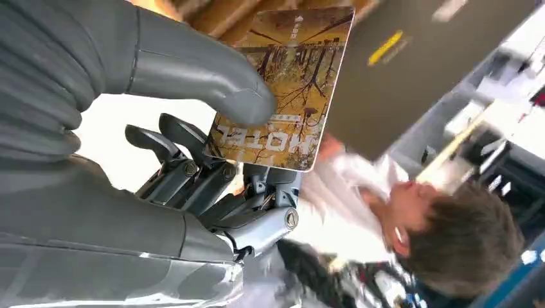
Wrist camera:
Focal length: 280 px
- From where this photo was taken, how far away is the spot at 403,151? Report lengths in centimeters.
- 258.0 cm
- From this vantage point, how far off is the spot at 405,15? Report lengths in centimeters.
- 47.5 cm
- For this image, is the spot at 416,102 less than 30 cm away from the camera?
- no
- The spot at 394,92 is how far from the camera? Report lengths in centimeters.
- 39.1 cm
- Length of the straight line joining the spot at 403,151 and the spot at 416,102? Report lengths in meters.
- 2.445 m
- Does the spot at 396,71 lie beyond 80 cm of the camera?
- no
